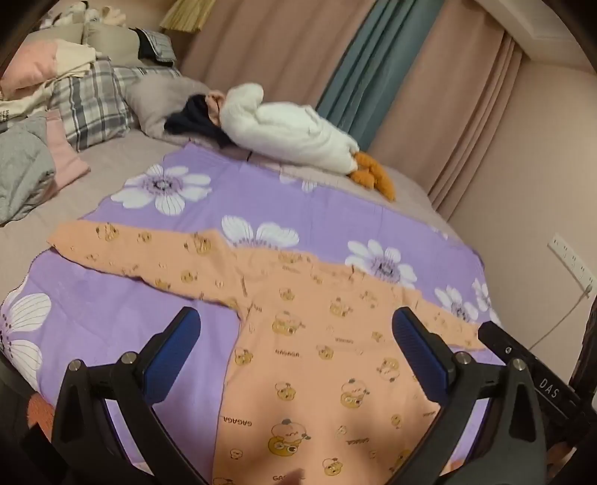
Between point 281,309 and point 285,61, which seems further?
point 285,61

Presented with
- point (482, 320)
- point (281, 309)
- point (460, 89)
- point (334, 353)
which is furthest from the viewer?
point (460, 89)

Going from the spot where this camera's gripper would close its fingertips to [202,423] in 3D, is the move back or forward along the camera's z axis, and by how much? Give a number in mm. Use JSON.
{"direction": "forward", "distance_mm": 48}

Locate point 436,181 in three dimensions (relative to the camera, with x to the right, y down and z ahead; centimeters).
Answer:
(101.5, -46.7, 143.4)

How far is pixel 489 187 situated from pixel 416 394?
1.626 m

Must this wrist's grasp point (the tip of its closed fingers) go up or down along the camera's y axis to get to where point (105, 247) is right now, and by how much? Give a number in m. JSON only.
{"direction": "up", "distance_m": 0.029}

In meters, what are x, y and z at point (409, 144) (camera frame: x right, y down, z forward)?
(0.755, -0.679, 1.328)

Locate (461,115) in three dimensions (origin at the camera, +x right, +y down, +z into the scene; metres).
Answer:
(1.179, -0.934, 1.152)

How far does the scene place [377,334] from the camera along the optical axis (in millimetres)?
379

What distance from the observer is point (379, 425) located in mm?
222

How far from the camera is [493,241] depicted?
1.108 metres

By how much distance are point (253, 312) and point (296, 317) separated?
7.0 centimetres

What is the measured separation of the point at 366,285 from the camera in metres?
0.493

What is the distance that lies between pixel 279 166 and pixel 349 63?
1.012 meters

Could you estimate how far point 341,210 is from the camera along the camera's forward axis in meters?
0.675

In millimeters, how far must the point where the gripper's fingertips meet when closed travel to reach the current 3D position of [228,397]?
187

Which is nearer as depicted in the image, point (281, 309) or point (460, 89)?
point (281, 309)

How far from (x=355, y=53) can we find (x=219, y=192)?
50.67 inches

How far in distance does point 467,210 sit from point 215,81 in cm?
205.5

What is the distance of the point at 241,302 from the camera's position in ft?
1.141

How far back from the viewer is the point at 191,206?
1.506ft

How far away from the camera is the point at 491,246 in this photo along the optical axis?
3.700 feet

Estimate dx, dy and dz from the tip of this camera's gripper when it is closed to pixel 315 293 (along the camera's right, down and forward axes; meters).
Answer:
(0.031, 0.057, 0.289)

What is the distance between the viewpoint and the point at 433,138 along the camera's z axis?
1.286 meters

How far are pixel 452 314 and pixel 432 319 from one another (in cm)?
10.5

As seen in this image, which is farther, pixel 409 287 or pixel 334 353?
pixel 409 287

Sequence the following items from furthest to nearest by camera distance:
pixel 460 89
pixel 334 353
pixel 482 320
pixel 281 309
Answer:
pixel 460 89
pixel 482 320
pixel 281 309
pixel 334 353
